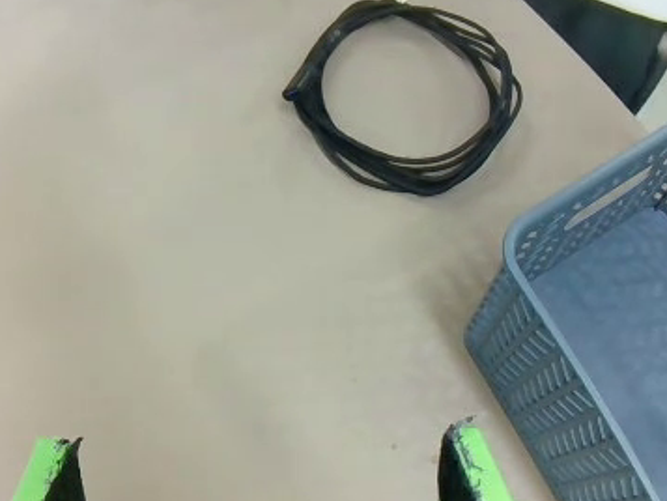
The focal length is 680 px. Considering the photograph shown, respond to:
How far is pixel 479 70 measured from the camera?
51.4 centimetres

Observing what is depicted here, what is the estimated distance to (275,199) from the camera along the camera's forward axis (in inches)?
18.20

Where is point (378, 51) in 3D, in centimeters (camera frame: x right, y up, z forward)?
(3.8, 15.8, 52.3)

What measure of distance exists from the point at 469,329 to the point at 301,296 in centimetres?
10.9

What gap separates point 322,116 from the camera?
18.79 inches

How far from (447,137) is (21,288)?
1.057 feet

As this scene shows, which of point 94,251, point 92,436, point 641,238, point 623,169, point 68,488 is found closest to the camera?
point 68,488

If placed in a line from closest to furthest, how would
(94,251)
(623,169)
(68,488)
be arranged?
(68,488) < (623,169) < (94,251)

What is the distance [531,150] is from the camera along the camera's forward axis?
0.50 m

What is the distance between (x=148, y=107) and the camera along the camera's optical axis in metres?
0.49

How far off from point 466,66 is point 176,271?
28.0 cm

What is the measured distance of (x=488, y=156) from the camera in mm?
469

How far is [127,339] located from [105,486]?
95 mm

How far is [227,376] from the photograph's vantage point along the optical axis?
0.41 metres

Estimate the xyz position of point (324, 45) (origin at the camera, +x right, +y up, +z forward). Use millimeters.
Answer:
(-5, 156, 503)

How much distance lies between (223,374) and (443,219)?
18.3 cm

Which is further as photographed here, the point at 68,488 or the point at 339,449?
the point at 339,449

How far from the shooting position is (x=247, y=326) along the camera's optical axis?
424 millimetres

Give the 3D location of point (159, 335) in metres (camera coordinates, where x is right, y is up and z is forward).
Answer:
(-0.109, -0.054, 0.417)

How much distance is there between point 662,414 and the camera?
0.42 metres

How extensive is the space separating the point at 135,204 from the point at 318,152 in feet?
0.44

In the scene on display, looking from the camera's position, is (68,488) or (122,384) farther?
(122,384)

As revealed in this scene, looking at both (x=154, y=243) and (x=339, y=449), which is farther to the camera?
(x=154, y=243)
